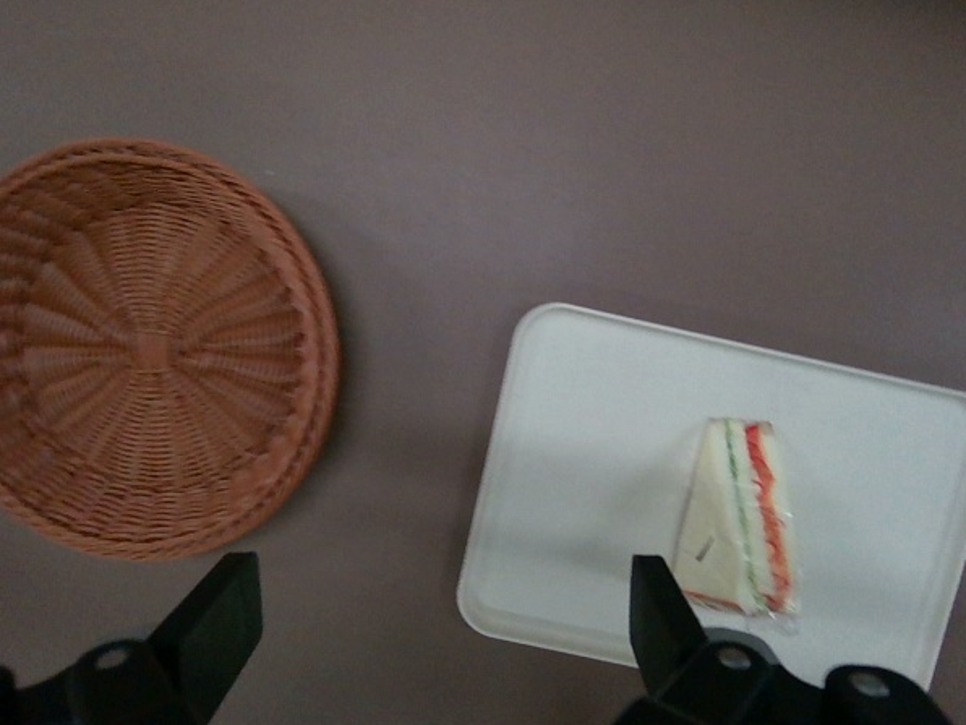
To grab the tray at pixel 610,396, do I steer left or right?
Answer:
right
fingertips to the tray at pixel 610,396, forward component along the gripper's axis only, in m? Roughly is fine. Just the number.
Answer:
0.32
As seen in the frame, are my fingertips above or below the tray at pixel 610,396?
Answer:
below
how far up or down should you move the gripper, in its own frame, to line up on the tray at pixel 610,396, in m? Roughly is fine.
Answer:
0.03 down
